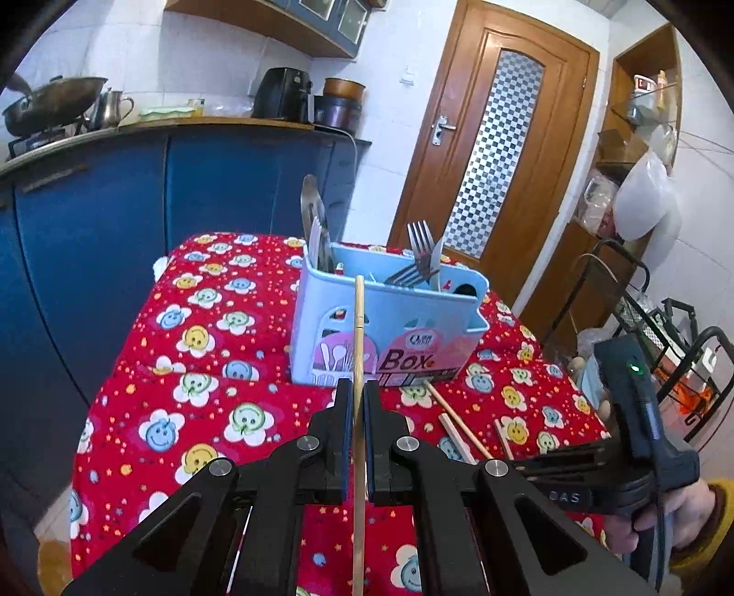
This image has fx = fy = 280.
Looking at the spot at (x=522, y=118) and the spot at (x=420, y=461), the one further back is the spot at (x=522, y=118).
The Euclidean distance from the spot at (x=318, y=472) to the spot at (x=557, y=405) measures 0.352 m.
The straight-line distance between the spot at (x=151, y=349) and the spot at (x=494, y=281) is 1.676 m.
Between the spot at (x=557, y=405) and the spot at (x=151, y=349), the nearer to the camera turns out to be the spot at (x=151, y=349).
The depth of the spot at (x=318, y=472) is 0.072 m.
Relative to the camera, the spot at (x=494, y=281) sits at a depth of 1.548 m.
The scene depth at the spot at (x=565, y=474) is 0.118 m.
